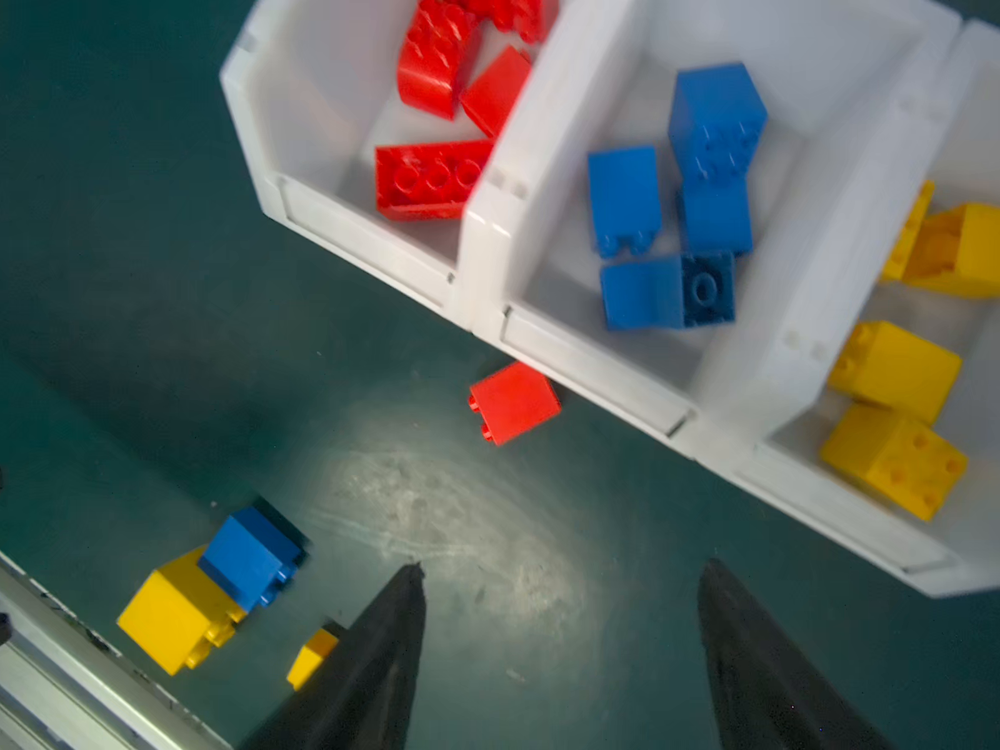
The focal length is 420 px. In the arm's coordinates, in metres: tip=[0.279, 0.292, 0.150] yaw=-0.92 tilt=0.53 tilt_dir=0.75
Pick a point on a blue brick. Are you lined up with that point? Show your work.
Blue brick: at (626, 204)
Spot straight below the gripper: (560, 465)
Offset right in the image ≈ 0.032 m
Offset up in the image ≈ 0.121 m
Image right, in the arm's axes = (cos(yaw), sin(yaw)) = (cos(-0.92), sin(-0.92)) = (0.606, -0.796)
Image up, in the arm's axes = (-sin(yaw), cos(yaw)) = (0.796, 0.606)
Move = offset right · image right + offset up · image up = 0.032 · (0.606, -0.796) + 0.121 · (0.796, 0.606) = (0.116, 0.048) m
New position = tip + move = (0.279, 0.292) + (0.116, 0.048) = (0.395, 0.340) m
Length of the move = √(0.116² + 0.048²) = 0.126 m
Lined up (within 0.02 m)? 0.126 ≥ 0.02, so no
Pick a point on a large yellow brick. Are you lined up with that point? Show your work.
Large yellow brick: at (180, 615)
Spot straight below the gripper: (560, 465)
Offset right in the image ≈ -0.186 m
Offset up in the image ≈ -0.064 m
Image right, in the arm's axes = (cos(yaw), sin(yaw)) = (cos(-0.92), sin(-0.92)) = (0.606, -0.796)
Image up, in the arm's axes = (-sin(yaw), cos(yaw)) = (0.796, 0.606)
Move = offset right · image right + offset up · image up = -0.186 · (0.606, -0.796) + (-0.064) · (0.796, 0.606) = (-0.164, 0.109) m
New position = tip + move = (0.279, 0.292) + (-0.164, 0.109) = (0.115, 0.401) m
Length of the move = √((-0.164)² + 0.109²) = 0.197 m
Lined up (within 0.02 m)? 0.197 ≥ 0.02, so no
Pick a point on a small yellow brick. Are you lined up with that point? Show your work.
Small yellow brick: at (893, 457)
Spot straight below the gripper: (560, 465)
Offset right in the image ≈ 0.147 m
Offset up in the image ≈ 0.011 m
Image right, in the arm's axes = (cos(yaw), sin(yaw)) = (cos(-0.92), sin(-0.92)) = (0.606, -0.796)
Image up, in the arm's axes = (-sin(yaw), cos(yaw)) = (0.796, 0.606)
Move = offset right · image right + offset up · image up = 0.147 · (0.606, -0.796) + 0.011 · (0.796, 0.606) = (0.098, -0.110) m
New position = tip + move = (0.279, 0.292) + (0.098, -0.110) = (0.377, 0.182) m
Length of the move = √(0.098² + (-0.110)²) = 0.147 m
Lined up (within 0.02 m)? 0.147 ≥ 0.02, so no
